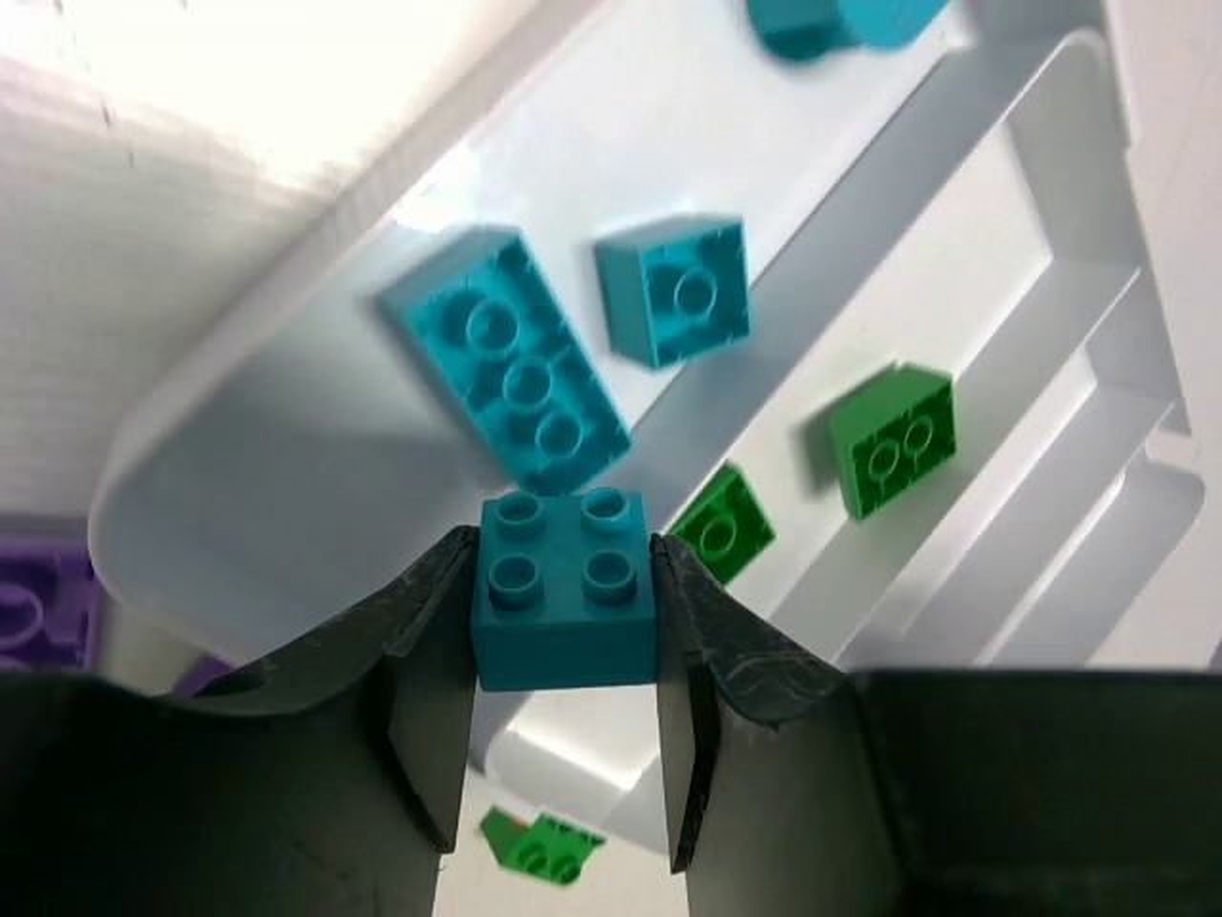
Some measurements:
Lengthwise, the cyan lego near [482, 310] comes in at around 6 cm.
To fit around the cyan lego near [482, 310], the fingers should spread 3 cm.
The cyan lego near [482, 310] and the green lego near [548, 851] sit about 18 cm from each other.
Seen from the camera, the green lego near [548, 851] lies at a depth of 24 cm.
